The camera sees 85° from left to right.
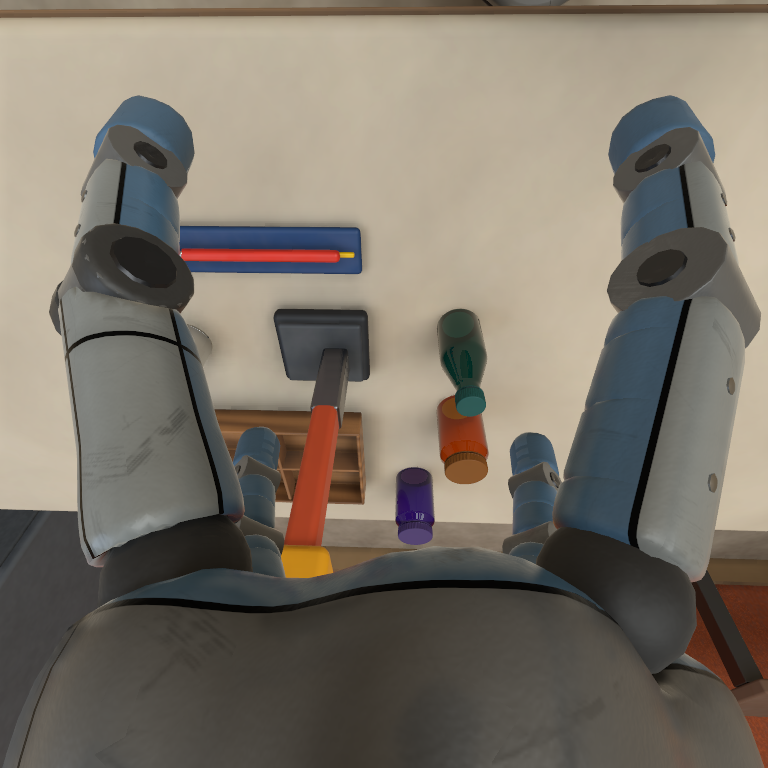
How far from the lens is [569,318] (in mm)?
579

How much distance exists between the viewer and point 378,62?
39.2 centimetres

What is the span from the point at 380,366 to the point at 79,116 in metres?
0.454

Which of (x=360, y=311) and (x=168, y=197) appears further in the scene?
(x=360, y=311)

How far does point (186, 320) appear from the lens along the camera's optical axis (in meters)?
0.605

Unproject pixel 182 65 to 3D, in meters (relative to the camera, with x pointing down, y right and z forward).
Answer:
(-0.304, -0.192, 0.399)

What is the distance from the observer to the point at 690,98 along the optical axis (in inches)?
15.86

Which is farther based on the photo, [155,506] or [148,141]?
[148,141]

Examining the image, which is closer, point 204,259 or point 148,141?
point 148,141

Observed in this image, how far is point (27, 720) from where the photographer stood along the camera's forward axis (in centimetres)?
3.6

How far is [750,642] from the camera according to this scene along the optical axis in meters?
2.468

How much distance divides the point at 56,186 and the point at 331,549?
2720 millimetres

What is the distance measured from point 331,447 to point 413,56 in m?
0.393

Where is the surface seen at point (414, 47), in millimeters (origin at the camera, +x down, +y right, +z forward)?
(-309, 28, 384)

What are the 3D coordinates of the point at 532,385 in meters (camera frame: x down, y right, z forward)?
(0.002, 0.237, 0.669)

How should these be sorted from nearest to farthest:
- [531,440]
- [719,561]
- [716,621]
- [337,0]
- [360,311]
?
1. [531,440]
2. [360,311]
3. [337,0]
4. [716,621]
5. [719,561]

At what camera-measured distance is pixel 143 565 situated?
0.043 meters

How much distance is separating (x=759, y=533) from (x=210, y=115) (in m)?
3.450

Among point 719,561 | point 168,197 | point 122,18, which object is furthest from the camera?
point 719,561

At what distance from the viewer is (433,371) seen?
25.81 inches

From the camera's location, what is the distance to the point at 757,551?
8.849ft

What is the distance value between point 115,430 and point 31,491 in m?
1.207

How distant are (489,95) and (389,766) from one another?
0.498 meters
